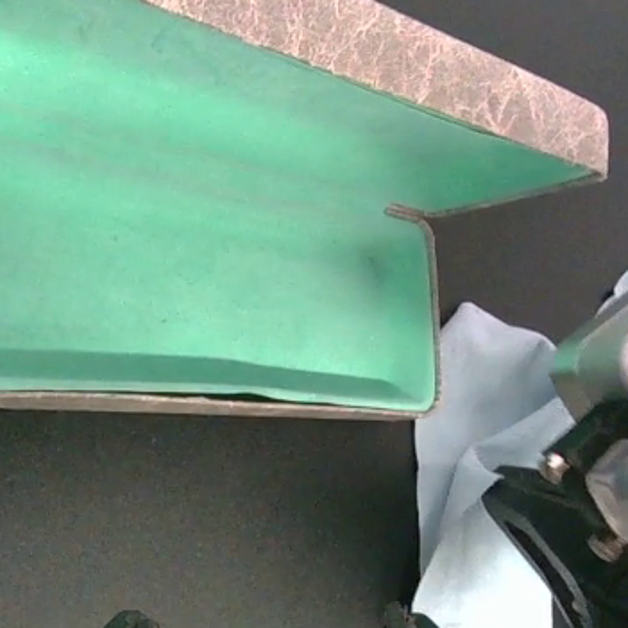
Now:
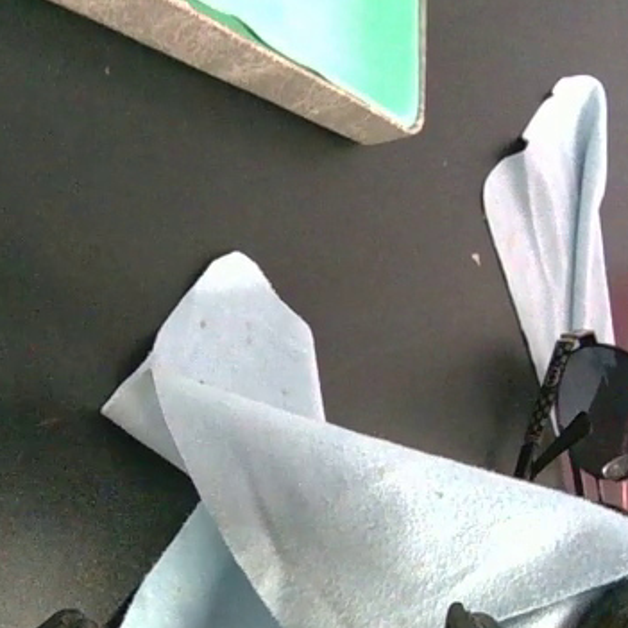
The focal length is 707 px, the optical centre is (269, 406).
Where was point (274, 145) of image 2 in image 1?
[302, 447]
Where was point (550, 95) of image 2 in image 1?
[612, 292]
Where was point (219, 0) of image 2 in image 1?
[243, 352]
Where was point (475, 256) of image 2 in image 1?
hidden
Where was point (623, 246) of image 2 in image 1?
out of view
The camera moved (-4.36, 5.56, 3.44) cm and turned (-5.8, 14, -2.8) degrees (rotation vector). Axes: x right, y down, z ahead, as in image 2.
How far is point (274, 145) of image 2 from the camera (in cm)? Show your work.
In image 1: (302, 447)
Lens distortion: small
Corrected for the turn = (302, 447) rotated by (5.8, -14, 2.8) degrees = (127, 372)
Parallax in y = 372 − 145 = 227 px
Pixels from centre = 372 − 406 = -34 px
Depth = (focal length × move down − pixels from centre × move ahead) / parallax = (707 × 5.56 − (-34) × 3.44) / 227 = (3930.92 − (-116.96)) / 227 = 4047.88 / 227 = 17.8 cm
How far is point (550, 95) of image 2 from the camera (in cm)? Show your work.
In image 1: (612, 292)
Lens distortion: small
Corrected for the turn = (612, 292) rotated by (5.8, -14, 2.8) degrees = (428, 241)
Parallax in y = 241 − 95 = 146 px
Pixels from centre = 241 − 406 = -165 px
Depth = (focal length × move down − pixels from centre × move ahead) / parallax = (707 × 5.56 − (-165) × 3.44) / 146 = (3930.92 − (-567.6)) / 146 = 4498.52 / 146 = 30.8 cm
